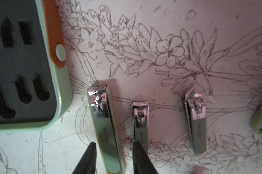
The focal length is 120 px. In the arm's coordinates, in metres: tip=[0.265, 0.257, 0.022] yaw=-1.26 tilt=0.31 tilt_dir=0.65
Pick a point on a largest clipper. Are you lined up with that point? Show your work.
Largest clipper: at (104, 124)
Going straight down, the gripper lands at: (115, 145)
Gap right in the image ~ -0.010 m
Gap up in the image ~ 0.019 m
Image right, in the arm's axes = (cos(yaw), sin(yaw)) = (cos(-1.26), sin(-1.26)) = (0.306, -0.952)
Image up, in the arm's axes = (-sin(yaw), cos(yaw)) = (0.952, 0.306)
Move = gap right * image right + gap up * image up = -0.010 * (0.306, -0.952) + 0.019 * (0.952, 0.306) = (0.015, 0.015) m
New position = tip + move = (0.265, 0.257) + (0.015, 0.015) = (0.280, 0.272) m
Length of the move = sqrt(0.015**2 + 0.015**2) = 0.021 m
Lined up (within 0.02 m)? 0.021 >= 0.02, so no
